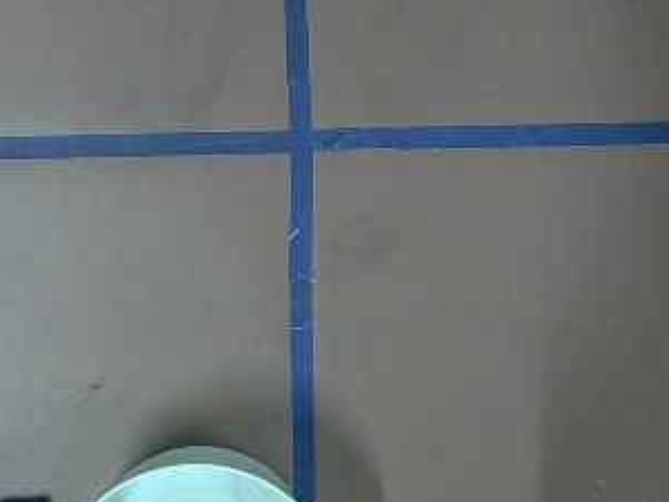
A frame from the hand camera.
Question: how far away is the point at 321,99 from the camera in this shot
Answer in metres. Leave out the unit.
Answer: 0.453

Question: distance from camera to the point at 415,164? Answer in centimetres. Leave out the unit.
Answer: 46.3

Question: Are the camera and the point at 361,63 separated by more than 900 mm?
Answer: No

